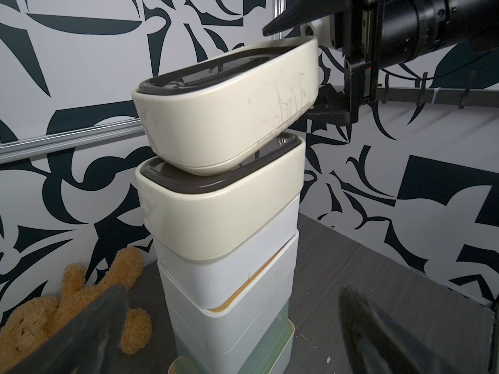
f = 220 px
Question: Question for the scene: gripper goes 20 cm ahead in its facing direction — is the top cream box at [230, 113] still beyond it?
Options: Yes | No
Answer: No

